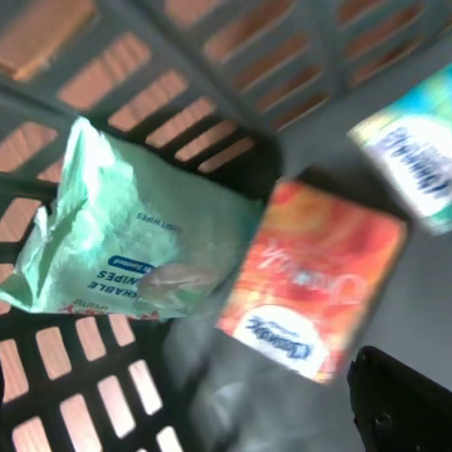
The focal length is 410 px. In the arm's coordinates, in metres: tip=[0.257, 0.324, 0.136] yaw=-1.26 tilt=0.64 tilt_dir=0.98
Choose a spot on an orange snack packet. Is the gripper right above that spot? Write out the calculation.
Orange snack packet: pixel (327, 242)
Spot straight below the gripper: (254, 312)
Gap right in the picture ≈ 0.029 m
Gap up in the picture ≈ 0.031 m
Picture right, in the arm's axes = (cos(yaw), sin(yaw)) = (cos(-1.26), sin(-1.26)) = (0.306, -0.952)
Picture up, in the arm's axes = (-sin(yaw), cos(yaw)) = (0.952, 0.306)
Move = gap right · picture right + gap up · picture up = 0.029 · (0.306, -0.952) + 0.031 · (0.952, 0.306) = (0.038, -0.018) m
Target = tip + move = (0.257, 0.324) + (0.038, -0.018) = (0.295, 0.306) m
Distance to move = √(0.038² + (-0.018)²) = 0.042 m
Lined up (within 0.02 m)? 0.042 ≥ 0.02, so no
